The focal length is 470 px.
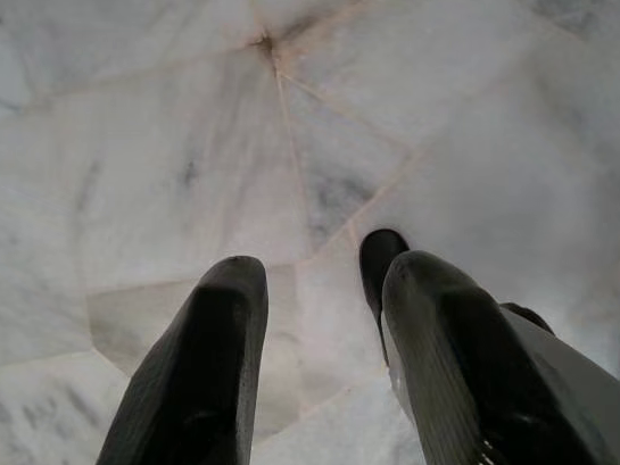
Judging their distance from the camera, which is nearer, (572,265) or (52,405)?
(572,265)

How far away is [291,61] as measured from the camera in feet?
2.175

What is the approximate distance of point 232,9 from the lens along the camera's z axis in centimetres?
67.8

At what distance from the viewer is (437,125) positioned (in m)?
0.633

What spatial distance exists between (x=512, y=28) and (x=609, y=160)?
212 millimetres

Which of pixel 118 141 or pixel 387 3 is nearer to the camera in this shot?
pixel 387 3

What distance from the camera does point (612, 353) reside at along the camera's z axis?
61.0 centimetres

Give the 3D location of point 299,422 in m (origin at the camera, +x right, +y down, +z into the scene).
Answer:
(-0.016, 0.280, 0.674)

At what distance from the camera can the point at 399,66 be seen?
25.20 inches

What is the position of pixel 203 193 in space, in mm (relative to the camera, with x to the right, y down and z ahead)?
(-161, -57, 688)

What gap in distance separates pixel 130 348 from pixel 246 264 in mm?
710

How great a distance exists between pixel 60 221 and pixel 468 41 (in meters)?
0.677

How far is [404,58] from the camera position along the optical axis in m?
0.639

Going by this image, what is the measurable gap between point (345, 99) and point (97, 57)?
409 millimetres

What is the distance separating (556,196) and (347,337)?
336 mm

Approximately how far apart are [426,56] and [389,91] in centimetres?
6.6

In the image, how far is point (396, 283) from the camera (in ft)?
0.313

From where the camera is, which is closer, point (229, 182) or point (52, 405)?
point (229, 182)

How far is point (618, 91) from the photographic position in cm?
60.3

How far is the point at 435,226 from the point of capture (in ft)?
2.082

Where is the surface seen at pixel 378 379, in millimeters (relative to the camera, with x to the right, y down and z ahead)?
(96, 208, 654)
